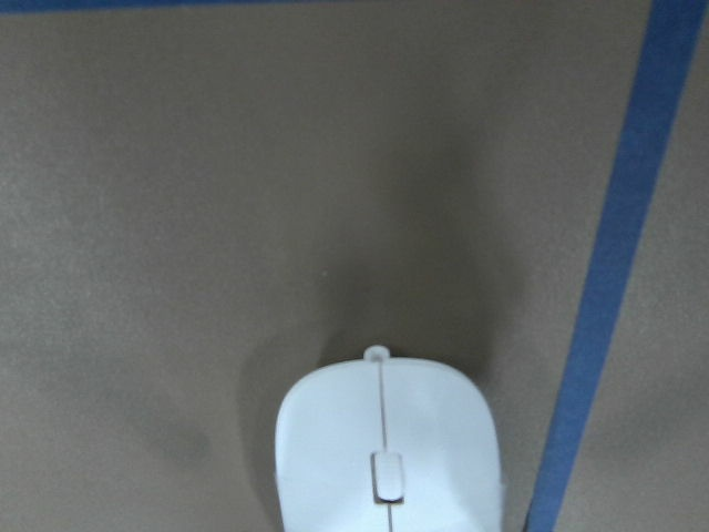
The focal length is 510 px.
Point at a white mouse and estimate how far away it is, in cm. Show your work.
Pixel: (388, 440)
Edge pixels: (276, 438), (495, 438)
Span in the image = 495 - 276 = 219 px
Actual span: about 5.5 cm
Depth = focal length * actual span / span in the image = 510 * 5.5 / 219 = 12.8 cm
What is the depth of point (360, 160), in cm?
10.8
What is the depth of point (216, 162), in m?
0.108
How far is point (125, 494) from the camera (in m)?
0.167
